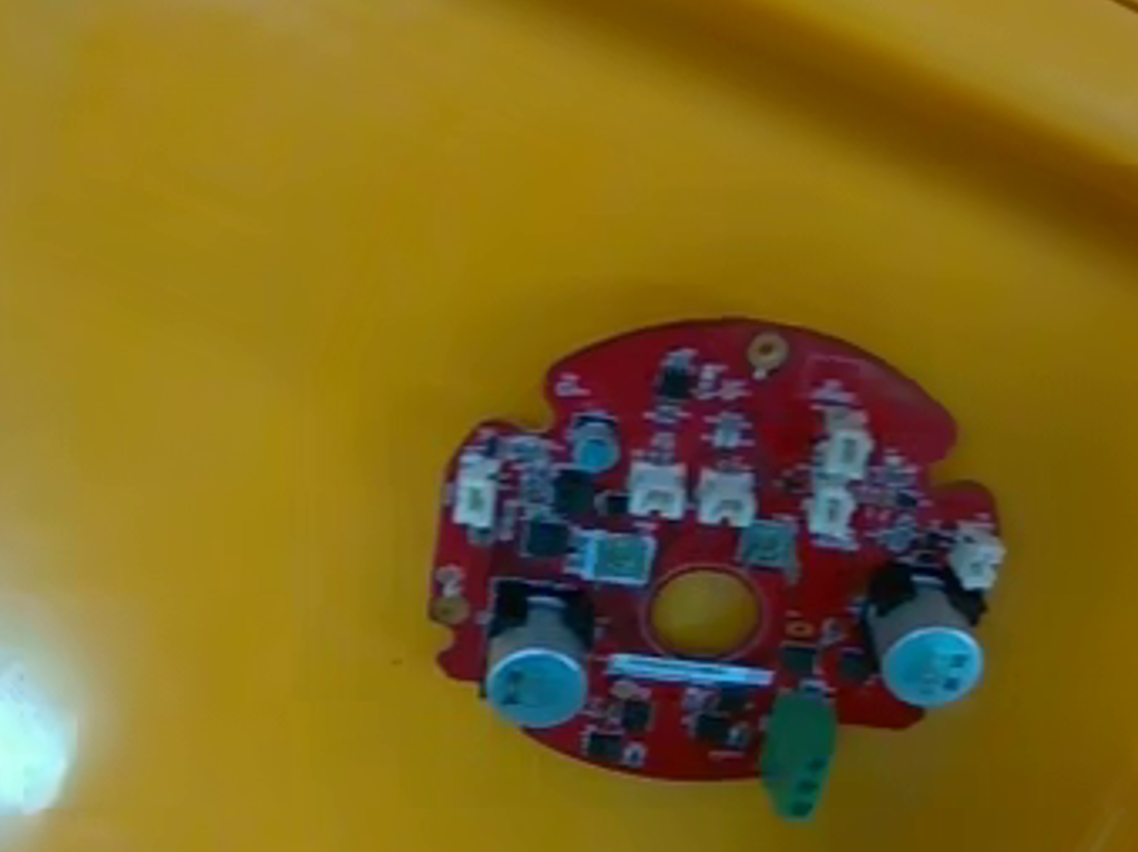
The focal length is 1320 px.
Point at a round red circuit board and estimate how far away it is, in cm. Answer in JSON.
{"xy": [716, 545], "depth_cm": 21.5}
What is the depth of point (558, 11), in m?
0.196
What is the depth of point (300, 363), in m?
0.210
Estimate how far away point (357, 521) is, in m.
0.219
